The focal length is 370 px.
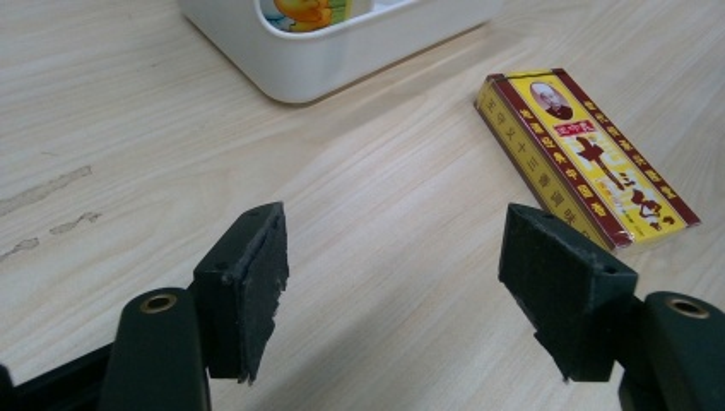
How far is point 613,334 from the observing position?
0.226 feet

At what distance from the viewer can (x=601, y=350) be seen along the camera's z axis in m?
0.070

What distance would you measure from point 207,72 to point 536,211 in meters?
0.201

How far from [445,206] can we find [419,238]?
2.5 centimetres

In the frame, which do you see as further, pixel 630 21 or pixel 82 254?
pixel 630 21

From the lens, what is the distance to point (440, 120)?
8.93 inches

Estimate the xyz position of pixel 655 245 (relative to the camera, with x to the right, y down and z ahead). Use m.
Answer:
(0.152, 0.021, 0.189)

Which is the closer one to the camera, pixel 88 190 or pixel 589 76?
pixel 88 190

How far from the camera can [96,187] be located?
167mm

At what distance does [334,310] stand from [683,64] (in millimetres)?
366

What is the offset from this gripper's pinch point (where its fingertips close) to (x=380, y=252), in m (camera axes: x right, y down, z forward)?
(-0.002, 0.015, 0.059)

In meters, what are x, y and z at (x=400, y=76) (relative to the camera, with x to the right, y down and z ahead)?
(0.027, -0.085, 0.245)

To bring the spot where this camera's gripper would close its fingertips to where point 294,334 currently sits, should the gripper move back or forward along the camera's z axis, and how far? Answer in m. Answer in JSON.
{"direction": "forward", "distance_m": 0.033}

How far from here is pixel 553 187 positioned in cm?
19.0

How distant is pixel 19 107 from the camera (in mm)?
185

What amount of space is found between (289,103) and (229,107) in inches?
1.31

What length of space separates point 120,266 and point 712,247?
29.7cm

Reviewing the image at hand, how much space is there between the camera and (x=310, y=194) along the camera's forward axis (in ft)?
0.601

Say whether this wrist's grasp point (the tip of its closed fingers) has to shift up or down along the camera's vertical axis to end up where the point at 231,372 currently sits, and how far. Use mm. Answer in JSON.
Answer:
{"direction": "down", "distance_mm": 25}

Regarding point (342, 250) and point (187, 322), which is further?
point (342, 250)

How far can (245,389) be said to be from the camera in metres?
0.132

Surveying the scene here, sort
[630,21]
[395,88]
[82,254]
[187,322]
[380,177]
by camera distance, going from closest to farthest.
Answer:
[187,322] < [82,254] < [380,177] < [395,88] < [630,21]

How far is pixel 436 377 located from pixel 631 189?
137mm

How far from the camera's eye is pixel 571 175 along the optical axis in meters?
0.184

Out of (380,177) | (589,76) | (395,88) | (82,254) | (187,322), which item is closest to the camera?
(187,322)

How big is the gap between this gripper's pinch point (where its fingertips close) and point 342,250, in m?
0.061

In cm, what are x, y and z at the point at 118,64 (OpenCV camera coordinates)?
(-14.0, -8.1, 21.2)
